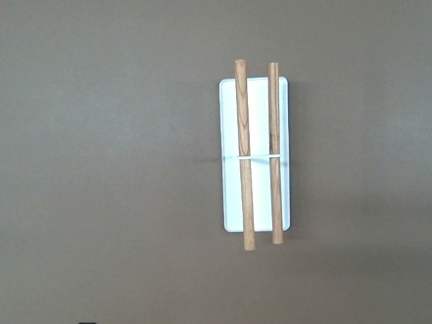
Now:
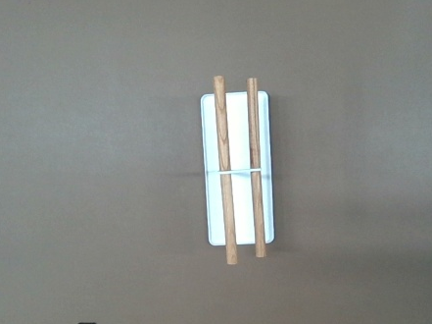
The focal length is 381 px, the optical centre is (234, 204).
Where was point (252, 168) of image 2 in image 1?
[271, 154]
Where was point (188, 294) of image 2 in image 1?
[203, 279]
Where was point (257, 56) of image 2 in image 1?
[277, 41]
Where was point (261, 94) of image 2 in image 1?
[281, 80]
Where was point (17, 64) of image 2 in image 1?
[36, 46]
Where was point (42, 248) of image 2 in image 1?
[59, 231]
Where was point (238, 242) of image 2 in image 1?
[255, 228]
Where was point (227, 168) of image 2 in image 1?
[247, 153]
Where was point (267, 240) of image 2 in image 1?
[284, 227]
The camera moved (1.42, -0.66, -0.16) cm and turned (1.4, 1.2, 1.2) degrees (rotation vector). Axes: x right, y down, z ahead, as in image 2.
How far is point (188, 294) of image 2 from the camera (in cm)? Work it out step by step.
In image 1: (203, 279)
Lens distortion: small
Corrected for the turn = (203, 279) rotated by (-1.4, -1.2, -1.2) degrees = (196, 290)
Parallax in x = 196 − 188 = 8 px, too small to triangulate
Depth by eye ≈ 63.8 cm
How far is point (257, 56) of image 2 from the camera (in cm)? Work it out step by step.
In image 1: (277, 41)
Lens distortion: small
Corrected for the turn = (277, 41) rotated by (-1.4, -1.2, -1.2) degrees = (265, 51)
Parallax in x = 265 − 257 = 8 px, too small to triangulate
Depth by eye ≈ 59.5 cm
